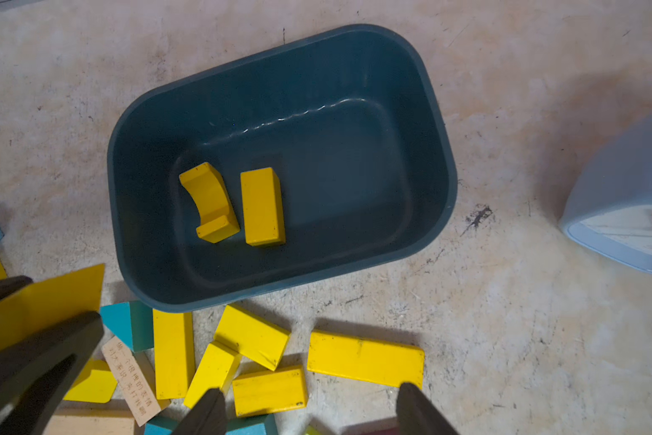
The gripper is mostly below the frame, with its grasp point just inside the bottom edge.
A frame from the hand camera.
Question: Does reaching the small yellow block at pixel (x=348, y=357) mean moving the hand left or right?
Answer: right

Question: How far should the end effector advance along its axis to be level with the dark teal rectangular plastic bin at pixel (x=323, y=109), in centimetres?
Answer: 23 cm

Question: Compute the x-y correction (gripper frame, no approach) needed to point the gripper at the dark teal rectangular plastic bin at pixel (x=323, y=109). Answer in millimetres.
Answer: right by 13 mm; up by 78 mm

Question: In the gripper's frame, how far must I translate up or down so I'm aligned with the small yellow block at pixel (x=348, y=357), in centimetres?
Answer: down by 9 cm

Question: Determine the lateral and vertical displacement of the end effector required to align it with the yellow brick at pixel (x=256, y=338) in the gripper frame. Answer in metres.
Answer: left by 0.04 m; down by 0.08 m

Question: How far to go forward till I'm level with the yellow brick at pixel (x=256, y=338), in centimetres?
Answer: 12 cm

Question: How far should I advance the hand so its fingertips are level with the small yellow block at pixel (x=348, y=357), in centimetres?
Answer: 11 cm

